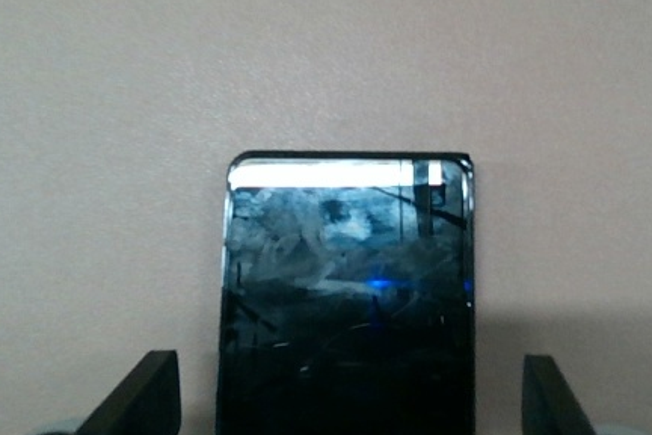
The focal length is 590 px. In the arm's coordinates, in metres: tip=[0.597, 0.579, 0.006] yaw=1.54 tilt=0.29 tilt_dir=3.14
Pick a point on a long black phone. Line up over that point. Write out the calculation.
Long black phone: pixel (347, 336)
Spot straight below the gripper: (356, 369)
Offset right in the image ≈ -0.002 m
Offset up in the image ≈ 0.010 m
Image right, in the arm's axes = (cos(yaw), sin(yaw)) = (cos(1.54), sin(1.54)) = (0.031, 1.000)
Image up, in the arm's axes = (-sin(yaw), cos(yaw)) = (-1.000, 0.031)
Move = offset right × image right + offset up × image up = -0.002 × (0.031, 1.000) + 0.010 × (-1.000, 0.031) = (-0.010, -0.002) m
Target = tip + move = (0.597, 0.579) + (-0.010, -0.002) = (0.587, 0.577) m
Length of the move = √((-0.010)² + (-0.002)²) = 0.010 m
Lined up to begin with (within 0.02 m)? 0.010 < 0.02, so yes
